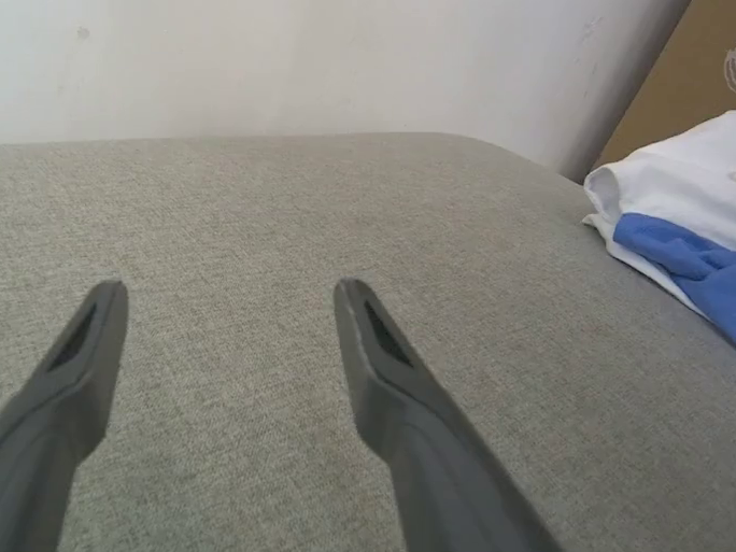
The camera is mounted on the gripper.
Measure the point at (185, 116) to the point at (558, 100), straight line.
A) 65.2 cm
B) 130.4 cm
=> A
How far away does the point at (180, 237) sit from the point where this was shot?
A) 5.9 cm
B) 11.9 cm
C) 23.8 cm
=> C
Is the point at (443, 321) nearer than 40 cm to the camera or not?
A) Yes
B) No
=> A
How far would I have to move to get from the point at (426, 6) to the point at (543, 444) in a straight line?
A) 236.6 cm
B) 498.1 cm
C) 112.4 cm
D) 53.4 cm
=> D
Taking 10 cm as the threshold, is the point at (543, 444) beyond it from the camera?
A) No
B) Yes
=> B
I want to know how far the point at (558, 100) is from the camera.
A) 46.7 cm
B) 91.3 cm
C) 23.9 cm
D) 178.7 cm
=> B
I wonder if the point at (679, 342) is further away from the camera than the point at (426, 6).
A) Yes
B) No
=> B
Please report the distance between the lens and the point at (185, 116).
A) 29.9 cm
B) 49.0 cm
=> B
